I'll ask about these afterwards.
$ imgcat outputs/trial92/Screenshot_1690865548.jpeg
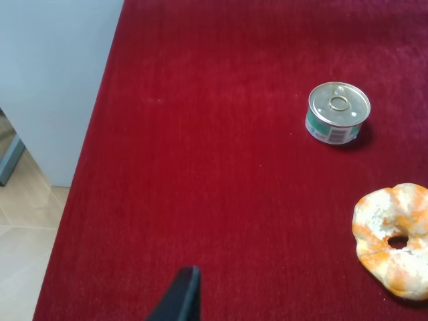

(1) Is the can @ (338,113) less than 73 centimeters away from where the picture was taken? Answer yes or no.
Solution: Yes
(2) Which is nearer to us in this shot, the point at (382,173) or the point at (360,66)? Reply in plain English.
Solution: Looks like the point at (382,173).
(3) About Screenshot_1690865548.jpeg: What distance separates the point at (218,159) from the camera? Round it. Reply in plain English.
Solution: About 44 centimeters from the camera.
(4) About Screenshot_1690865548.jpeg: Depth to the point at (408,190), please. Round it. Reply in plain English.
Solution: Estimated at 37 centimeters.
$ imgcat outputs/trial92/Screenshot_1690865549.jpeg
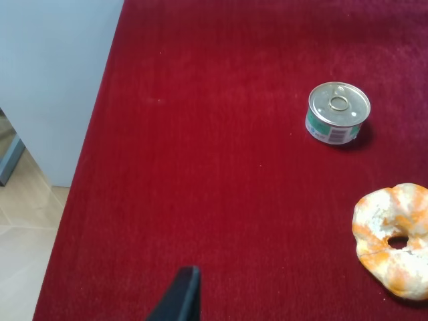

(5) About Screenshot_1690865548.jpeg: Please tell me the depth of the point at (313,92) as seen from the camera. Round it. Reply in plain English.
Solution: 45 centimeters, roughly.
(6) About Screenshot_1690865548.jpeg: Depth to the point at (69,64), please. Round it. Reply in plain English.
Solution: I'd estimate 88 centimeters.
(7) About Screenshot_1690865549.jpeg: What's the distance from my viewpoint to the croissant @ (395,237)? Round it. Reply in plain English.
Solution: Close to 38 centimeters.
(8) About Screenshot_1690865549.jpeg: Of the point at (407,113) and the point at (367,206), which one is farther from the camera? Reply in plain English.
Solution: The point at (407,113), it's more distant.
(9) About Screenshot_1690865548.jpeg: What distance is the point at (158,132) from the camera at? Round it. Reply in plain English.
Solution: Estimated at 46 centimeters.
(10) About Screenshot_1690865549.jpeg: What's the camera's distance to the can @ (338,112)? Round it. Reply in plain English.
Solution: I'd estimate 43 centimeters.
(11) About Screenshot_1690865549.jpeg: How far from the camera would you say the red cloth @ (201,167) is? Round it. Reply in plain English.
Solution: I'd say 43 centimeters.
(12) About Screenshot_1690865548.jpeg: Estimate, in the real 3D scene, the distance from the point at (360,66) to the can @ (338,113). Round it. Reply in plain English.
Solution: roughly 13 centimeters
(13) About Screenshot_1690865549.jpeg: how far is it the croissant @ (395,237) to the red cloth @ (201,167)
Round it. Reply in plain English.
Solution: It comes to 20 centimeters.
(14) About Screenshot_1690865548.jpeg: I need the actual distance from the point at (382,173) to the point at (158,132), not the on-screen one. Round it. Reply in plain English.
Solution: It's about 25 centimeters.
